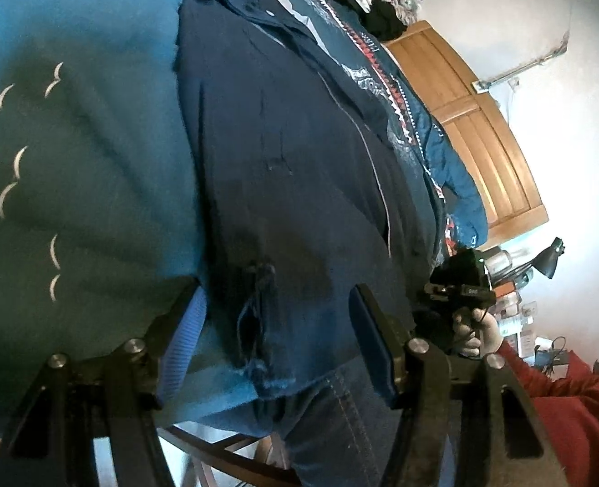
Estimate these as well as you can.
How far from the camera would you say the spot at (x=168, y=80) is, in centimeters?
12.9 centimeters
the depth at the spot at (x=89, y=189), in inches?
3.4 inches
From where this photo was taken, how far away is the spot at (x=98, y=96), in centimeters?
9.3 centimeters
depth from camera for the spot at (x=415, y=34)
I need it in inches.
48.3 inches
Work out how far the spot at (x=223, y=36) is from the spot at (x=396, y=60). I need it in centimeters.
153.3 centimeters
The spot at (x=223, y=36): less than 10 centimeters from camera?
nope
